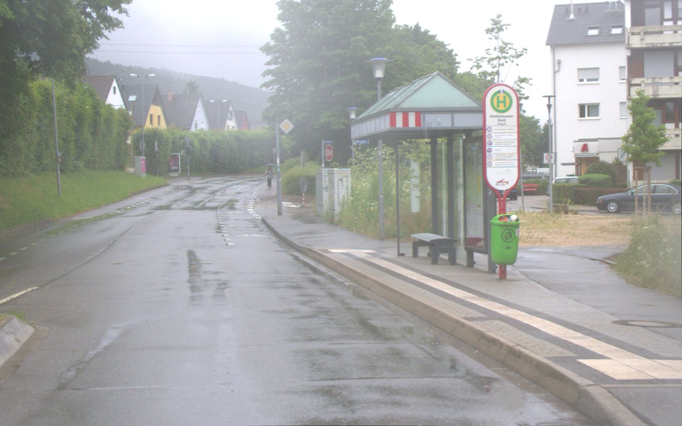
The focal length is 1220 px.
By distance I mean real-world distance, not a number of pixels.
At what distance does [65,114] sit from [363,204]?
29.8 meters

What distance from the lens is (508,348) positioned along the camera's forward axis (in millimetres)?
10618

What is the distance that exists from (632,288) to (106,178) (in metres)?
59.0

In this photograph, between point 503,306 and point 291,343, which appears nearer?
point 291,343

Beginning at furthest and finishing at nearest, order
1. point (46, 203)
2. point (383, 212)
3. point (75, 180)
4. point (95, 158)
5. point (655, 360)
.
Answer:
point (95, 158)
point (75, 180)
point (46, 203)
point (383, 212)
point (655, 360)

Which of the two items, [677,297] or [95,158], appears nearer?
[677,297]

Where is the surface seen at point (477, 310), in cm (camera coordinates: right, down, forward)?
(152, 110, 1331)

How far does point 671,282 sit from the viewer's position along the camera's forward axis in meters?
17.4

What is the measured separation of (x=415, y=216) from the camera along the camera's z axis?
2882cm

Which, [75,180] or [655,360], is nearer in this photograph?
[655,360]

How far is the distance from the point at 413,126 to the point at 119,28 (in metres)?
21.9

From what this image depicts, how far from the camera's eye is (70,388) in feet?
30.4

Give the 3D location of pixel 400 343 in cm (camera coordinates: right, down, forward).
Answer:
(61, 132, 1199)

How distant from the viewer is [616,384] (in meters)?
8.40

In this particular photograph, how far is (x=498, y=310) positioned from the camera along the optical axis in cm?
1343

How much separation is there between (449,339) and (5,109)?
2583 cm

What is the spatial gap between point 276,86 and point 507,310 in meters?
57.5

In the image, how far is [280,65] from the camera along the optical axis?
70.3 meters

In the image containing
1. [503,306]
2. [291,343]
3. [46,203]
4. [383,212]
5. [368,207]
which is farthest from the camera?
[46,203]

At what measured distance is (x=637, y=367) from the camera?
30.2 ft

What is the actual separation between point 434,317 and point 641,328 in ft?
7.98

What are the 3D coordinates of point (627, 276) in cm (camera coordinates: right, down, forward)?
(467, 109, 1964)

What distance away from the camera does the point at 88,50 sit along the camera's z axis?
3741 cm
